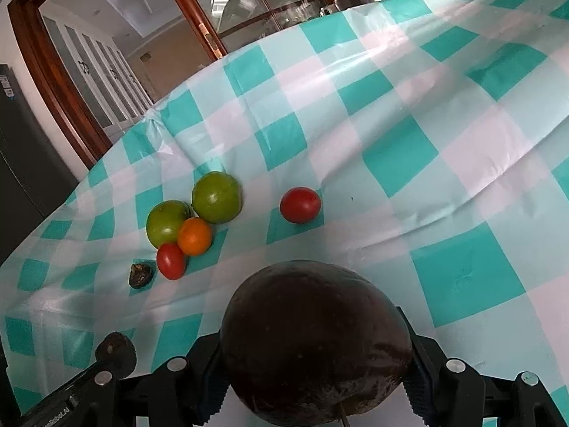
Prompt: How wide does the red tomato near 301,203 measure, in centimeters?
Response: roughly 3.6 centimeters

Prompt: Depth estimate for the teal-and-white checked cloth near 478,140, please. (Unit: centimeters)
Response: The teal-and-white checked cloth near 478,140 sits about 14.2 centimeters away.

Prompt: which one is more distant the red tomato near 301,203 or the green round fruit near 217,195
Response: That's the green round fruit.

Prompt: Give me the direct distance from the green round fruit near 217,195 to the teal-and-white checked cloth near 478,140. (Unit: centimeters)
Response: The distance is about 24.5 centimeters.

